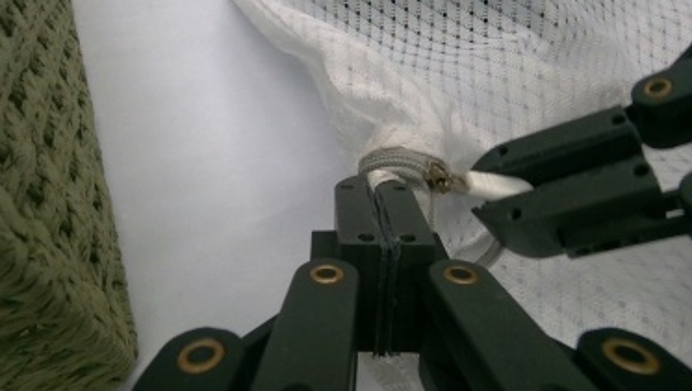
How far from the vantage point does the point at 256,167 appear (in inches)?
6.56

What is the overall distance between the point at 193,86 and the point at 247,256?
102 mm

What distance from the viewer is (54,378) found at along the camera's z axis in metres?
0.092

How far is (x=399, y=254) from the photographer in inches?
2.48

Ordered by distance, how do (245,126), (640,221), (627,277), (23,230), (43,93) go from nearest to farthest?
(23,230) < (640,221) < (43,93) < (627,277) < (245,126)

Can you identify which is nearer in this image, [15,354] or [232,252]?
[15,354]

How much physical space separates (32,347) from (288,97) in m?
0.145

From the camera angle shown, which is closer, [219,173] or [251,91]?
[219,173]

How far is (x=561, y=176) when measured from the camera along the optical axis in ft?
0.331

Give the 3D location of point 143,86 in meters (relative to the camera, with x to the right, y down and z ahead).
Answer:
(-0.100, -0.054, 0.192)

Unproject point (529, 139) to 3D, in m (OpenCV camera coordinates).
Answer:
(0.047, -0.014, 0.105)

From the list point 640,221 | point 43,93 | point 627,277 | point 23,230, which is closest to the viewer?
point 23,230

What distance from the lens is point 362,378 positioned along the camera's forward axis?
4.47 inches

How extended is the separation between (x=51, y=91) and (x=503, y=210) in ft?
0.457

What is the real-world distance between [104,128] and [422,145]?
14.4 centimetres

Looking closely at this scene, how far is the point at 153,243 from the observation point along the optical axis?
140 millimetres

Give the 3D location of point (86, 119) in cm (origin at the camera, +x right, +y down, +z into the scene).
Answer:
(-10.1, -3.0, 15.1)

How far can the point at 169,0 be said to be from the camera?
0.799 ft

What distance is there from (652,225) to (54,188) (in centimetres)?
14.1

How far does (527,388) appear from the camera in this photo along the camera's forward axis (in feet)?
0.135

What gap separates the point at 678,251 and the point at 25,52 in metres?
0.224

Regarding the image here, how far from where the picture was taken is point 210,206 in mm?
152

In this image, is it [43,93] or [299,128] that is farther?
[299,128]
